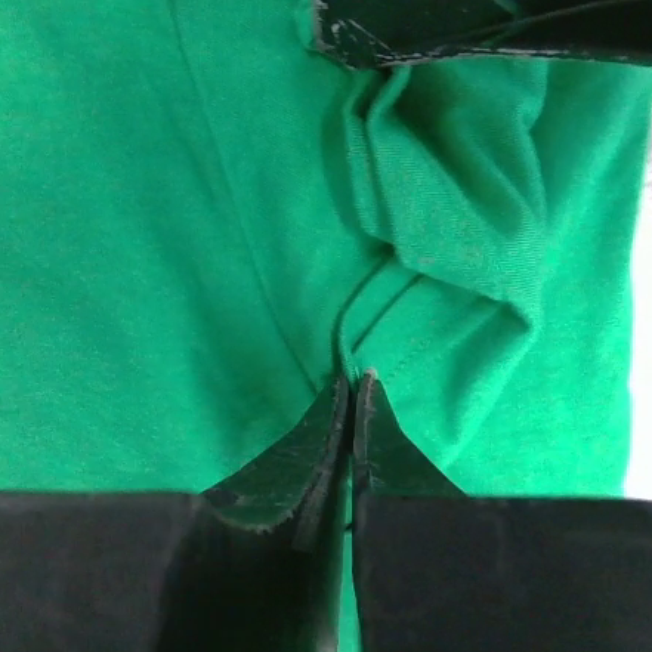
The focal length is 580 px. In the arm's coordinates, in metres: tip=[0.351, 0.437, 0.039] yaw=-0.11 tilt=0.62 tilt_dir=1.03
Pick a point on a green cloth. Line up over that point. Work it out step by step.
Green cloth: at (164, 218)
Where the gripper would land: (353, 388)
Gap right in the image ~ -0.041 m
Gap up in the image ~ 0.046 m
Image right, in the arm's axes = (cos(yaw), sin(yaw)) = (cos(-0.11), sin(-0.11)) = (0.994, -0.110)
Image up, in the arm's axes = (-sin(yaw), cos(yaw)) = (0.110, 0.994)
Move = gap right * image right + gap up * image up = -0.041 * (0.994, -0.110) + 0.046 * (0.110, 0.994) = (-0.036, 0.050) m
Target = tip + move = (0.351, 0.437) + (-0.036, 0.050) = (0.315, 0.487) m
Length of the move = sqrt((-0.036)**2 + 0.050**2) = 0.062 m
Lined up before the move (within 0.02 m)? 0.062 >= 0.02, so no
